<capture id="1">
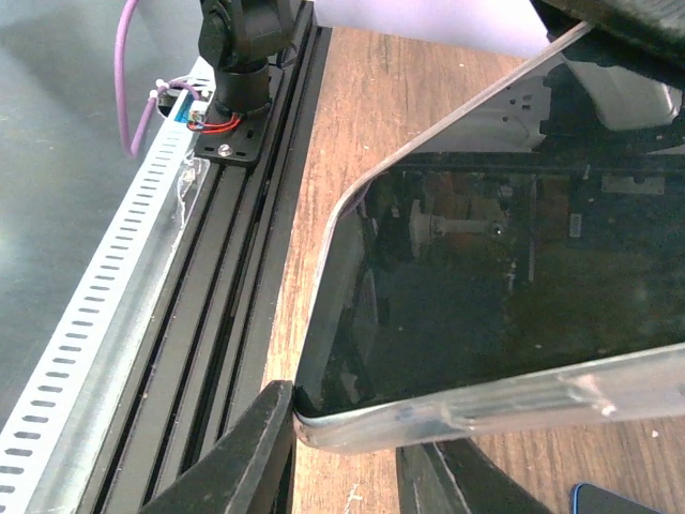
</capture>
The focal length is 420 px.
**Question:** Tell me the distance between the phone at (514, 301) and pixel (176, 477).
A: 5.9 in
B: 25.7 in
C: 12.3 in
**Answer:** C

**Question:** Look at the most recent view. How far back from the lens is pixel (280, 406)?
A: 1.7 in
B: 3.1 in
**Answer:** B

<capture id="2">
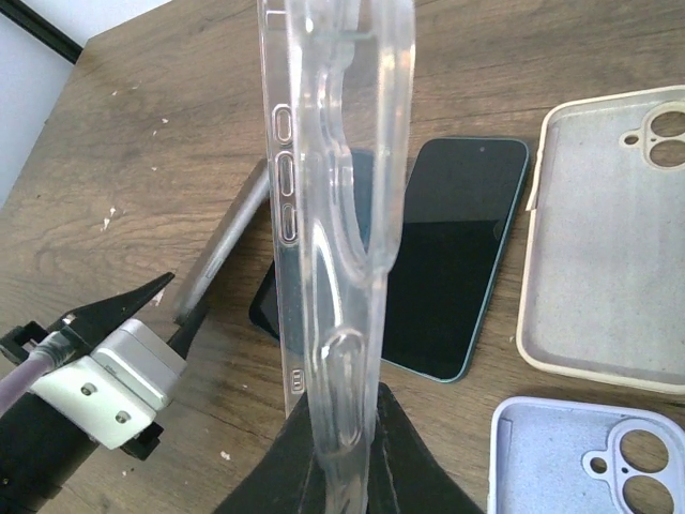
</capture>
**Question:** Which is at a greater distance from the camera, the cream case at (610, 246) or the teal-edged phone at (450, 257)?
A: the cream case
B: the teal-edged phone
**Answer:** B

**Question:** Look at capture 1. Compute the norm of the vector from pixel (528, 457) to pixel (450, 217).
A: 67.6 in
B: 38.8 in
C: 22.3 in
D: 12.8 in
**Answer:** D

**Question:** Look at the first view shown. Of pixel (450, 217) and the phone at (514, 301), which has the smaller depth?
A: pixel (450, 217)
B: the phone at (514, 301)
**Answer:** B

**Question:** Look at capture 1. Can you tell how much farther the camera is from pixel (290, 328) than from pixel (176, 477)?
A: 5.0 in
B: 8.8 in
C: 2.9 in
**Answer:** C

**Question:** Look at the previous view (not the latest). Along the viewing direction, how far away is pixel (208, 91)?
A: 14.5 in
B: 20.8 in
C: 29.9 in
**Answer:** B

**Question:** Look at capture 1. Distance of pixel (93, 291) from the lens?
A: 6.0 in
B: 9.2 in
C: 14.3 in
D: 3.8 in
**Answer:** C

